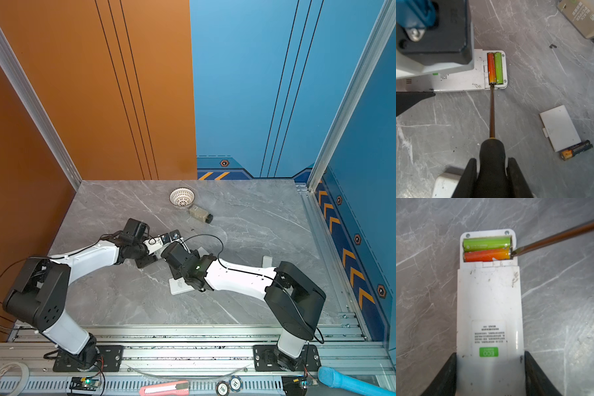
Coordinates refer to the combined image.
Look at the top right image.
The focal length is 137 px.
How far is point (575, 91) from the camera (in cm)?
21.1
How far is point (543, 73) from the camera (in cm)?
21.9
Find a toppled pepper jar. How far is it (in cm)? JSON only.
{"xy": [591, 8], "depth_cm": 20.8}
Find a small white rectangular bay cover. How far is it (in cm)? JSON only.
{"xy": [560, 128], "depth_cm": 18.9}
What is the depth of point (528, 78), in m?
0.216
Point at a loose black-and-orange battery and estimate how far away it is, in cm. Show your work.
Position in the image: (577, 150)
Edges: (560, 156), (591, 143)
Apparent size = sqrt((591 - 560)^2 + (156 - 143)^2) = 34 px
Real size: about 4.4 cm
Distance from the camera = focal length * real size / apparent size = 137 * 4.4 / 34 = 17.7 cm
